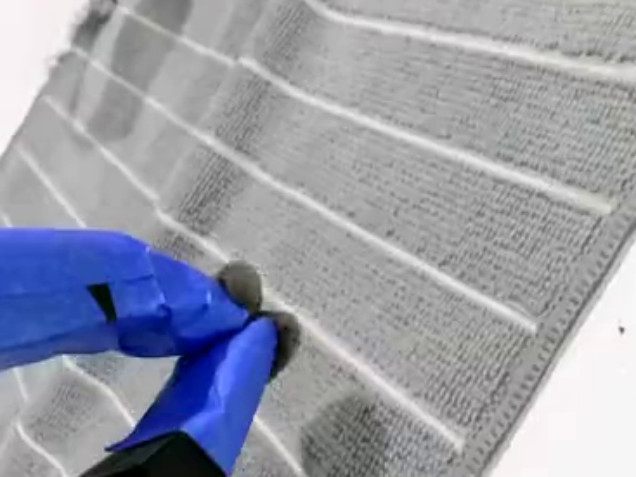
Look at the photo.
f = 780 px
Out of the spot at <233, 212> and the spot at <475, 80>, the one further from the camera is the spot at <233, 212>.
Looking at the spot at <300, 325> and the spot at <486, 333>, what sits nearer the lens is the spot at <486, 333>.
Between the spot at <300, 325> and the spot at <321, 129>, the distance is 0.051 m.
